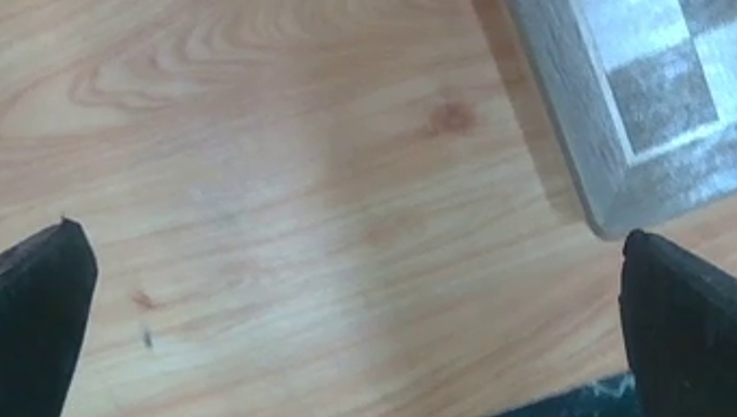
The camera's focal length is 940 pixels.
Q1. Does the spot at pixel (87, 57) sit beyond the 190 millimeters mark from the camera?
A1. yes

Q2. Let me know whether the spot at pixel (586, 227) is farther from the camera than 650 millimeters.
A2. no

Q3. How far does the spot at pixel (154, 20) lie from the point of view of this shot? (Unit: millimetres) Just the number.
A3. 321

